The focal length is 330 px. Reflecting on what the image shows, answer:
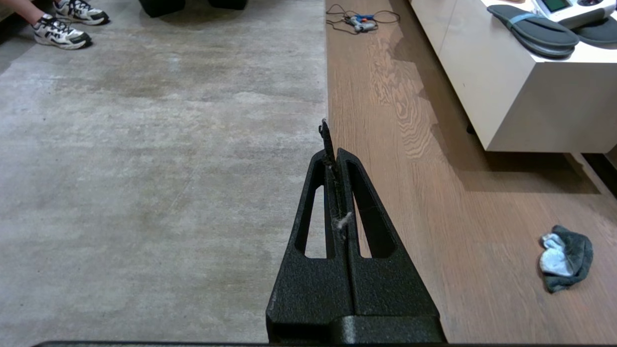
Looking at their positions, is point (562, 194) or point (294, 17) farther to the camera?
point (294, 17)

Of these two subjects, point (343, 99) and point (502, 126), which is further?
point (343, 99)

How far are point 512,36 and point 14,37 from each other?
2.206 m

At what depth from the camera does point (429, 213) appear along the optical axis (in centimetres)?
95.4

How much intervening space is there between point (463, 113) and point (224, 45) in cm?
116.1

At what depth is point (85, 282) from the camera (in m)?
0.800

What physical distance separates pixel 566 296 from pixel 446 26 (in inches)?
40.45

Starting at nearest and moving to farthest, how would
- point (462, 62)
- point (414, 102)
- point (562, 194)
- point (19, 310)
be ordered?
1. point (19, 310)
2. point (562, 194)
3. point (462, 62)
4. point (414, 102)

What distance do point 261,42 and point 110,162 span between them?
0.944 meters

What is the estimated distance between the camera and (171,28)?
172.0 centimetres

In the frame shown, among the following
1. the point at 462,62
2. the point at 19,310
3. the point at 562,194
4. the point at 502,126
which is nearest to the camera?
the point at 19,310

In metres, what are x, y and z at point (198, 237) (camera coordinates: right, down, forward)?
(-0.304, 0.177, 0.889)

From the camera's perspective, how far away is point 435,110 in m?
1.290

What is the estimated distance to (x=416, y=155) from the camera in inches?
44.12

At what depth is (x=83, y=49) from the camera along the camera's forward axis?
155.6 cm

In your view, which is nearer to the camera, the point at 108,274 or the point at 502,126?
the point at 108,274

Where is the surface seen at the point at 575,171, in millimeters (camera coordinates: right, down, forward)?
(899, -8, 1079)

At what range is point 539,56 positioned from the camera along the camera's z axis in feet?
2.550

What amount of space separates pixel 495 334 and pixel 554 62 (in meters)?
0.654

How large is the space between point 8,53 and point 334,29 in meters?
1.604

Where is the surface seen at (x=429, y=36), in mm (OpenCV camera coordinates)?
(559, -634, 1489)

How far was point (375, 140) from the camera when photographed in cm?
116.9

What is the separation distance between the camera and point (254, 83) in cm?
139.3
